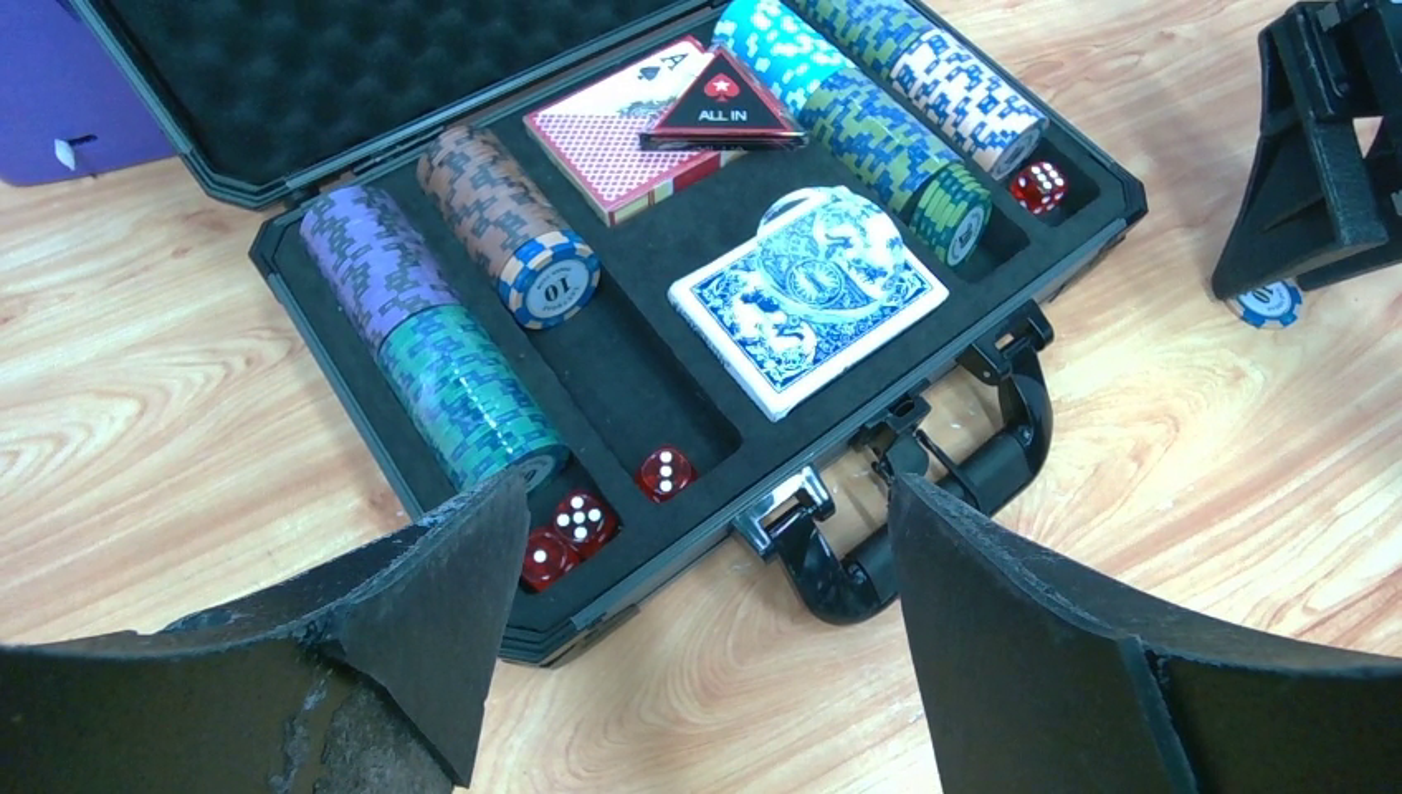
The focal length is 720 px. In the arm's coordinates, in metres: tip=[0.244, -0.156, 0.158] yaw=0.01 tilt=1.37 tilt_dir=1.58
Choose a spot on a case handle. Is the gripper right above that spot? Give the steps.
Case handle: pixel (844, 586)
Going straight down, the gripper lands at: (695, 619)
Offset right in the image ≈ 0.054 m
Offset up in the image ≈ 0.008 m
Image right, in the arm's axes = (cos(yaw), sin(yaw)) = (cos(0.01), sin(0.01)) = (1.000, 0.010)
Image up, in the arm's axes = (-sin(yaw), cos(yaw)) = (-0.010, 1.000)
Move = offset right × image right + offset up × image up = 0.054 × (1.000, 0.010) + 0.008 × (-0.010, 1.000) = (0.054, 0.009) m
Target = tip + move = (0.244, -0.156) + (0.054, 0.009) = (0.298, -0.147) m
Length of the move = √(0.054² + 0.009²) = 0.055 m
Lined up (within 0.02 m)? 0.055 ≥ 0.02, so no
